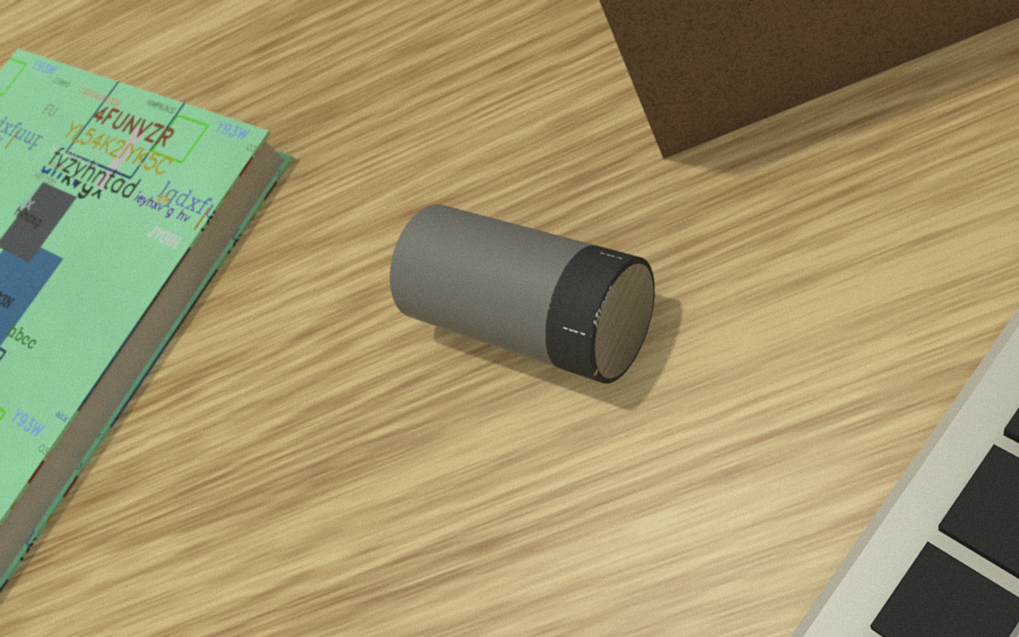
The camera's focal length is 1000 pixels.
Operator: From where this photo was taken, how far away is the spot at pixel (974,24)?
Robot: approx. 209 mm
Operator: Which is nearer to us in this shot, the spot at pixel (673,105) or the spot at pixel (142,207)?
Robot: the spot at pixel (673,105)
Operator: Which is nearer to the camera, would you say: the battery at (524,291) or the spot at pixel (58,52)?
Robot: the battery at (524,291)
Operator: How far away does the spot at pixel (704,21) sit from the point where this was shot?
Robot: approx. 194 mm
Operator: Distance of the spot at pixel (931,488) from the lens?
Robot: approx. 161 mm
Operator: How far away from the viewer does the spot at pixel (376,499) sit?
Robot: approx. 214 mm
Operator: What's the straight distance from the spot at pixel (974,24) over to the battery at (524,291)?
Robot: approx. 111 mm
